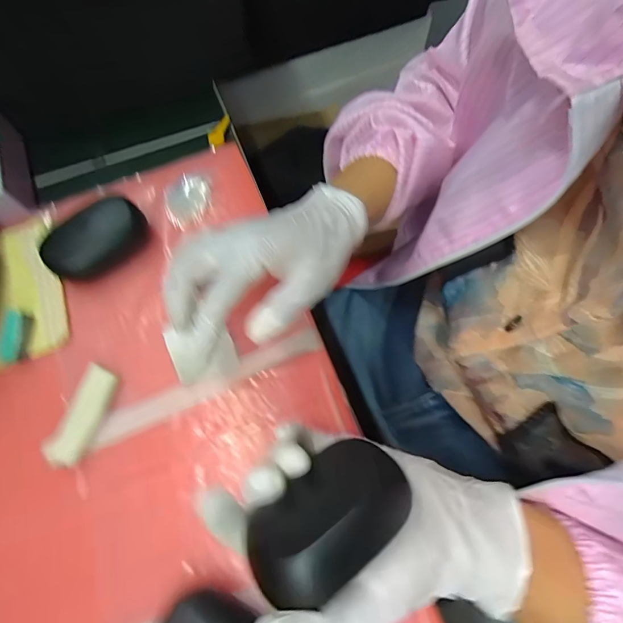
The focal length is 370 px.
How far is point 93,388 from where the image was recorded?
0.281 m

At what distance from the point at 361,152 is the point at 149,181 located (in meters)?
0.202

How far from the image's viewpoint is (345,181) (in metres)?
0.302

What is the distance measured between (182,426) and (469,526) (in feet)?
0.661

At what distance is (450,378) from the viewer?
0.936 feet

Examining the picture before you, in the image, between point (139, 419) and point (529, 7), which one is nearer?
point (529, 7)

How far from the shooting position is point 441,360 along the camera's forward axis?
295 mm

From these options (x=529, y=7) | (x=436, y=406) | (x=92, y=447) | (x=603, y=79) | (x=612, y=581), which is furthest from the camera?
(x=436, y=406)

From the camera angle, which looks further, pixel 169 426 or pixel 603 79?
pixel 169 426

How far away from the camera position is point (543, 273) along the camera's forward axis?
196 millimetres

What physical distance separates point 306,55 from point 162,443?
2.641 feet

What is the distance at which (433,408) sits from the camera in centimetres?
32.3

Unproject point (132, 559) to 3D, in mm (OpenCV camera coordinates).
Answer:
(-124, 171, 255)

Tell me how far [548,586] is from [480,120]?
283mm

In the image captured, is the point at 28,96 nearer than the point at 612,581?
No

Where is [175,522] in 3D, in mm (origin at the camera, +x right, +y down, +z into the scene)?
(-96, 148, 261)

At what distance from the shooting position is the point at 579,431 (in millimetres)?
172

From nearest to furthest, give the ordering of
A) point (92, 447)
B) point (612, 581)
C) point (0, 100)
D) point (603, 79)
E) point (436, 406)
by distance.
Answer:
point (603, 79)
point (612, 581)
point (92, 447)
point (436, 406)
point (0, 100)

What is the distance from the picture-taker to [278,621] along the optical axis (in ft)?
0.485

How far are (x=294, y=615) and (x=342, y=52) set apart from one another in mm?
937

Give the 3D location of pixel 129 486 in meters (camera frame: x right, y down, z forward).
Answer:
(-0.132, 0.127, 0.268)

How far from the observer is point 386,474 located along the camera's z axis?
19.0cm

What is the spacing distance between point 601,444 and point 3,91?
55.1 cm
